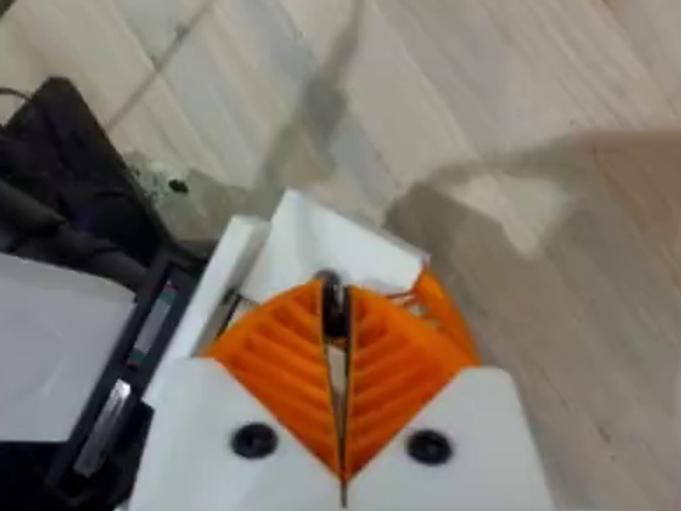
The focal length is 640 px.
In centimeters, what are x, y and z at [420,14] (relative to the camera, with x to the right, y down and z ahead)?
(4.4, -13.3, 35.9)

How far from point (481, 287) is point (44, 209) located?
23.1 cm

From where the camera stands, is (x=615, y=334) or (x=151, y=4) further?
(x=151, y=4)

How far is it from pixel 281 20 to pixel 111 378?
0.25 meters

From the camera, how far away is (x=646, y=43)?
32.4 cm

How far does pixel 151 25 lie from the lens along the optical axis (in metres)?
0.41

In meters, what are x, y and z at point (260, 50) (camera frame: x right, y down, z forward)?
(-0.049, -0.125, 0.392)

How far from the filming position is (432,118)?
1.195 ft

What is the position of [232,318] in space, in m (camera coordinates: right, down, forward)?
(-0.037, 0.022, 0.219)

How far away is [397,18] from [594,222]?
0.510 feet

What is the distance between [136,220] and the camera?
16.36 inches

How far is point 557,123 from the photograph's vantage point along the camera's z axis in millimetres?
343

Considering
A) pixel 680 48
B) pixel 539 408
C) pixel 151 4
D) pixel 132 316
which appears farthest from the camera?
pixel 151 4

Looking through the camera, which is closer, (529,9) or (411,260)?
(411,260)

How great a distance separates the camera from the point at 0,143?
1.465 ft

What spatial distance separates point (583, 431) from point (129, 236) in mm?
299

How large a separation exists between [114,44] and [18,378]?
29.4cm

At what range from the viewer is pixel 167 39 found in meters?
0.41

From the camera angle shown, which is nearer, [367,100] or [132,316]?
[132,316]

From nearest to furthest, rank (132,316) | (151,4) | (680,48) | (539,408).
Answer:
(132,316)
(680,48)
(539,408)
(151,4)

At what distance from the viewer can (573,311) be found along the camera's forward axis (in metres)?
0.35

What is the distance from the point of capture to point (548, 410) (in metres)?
0.37

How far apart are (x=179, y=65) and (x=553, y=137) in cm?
23.4
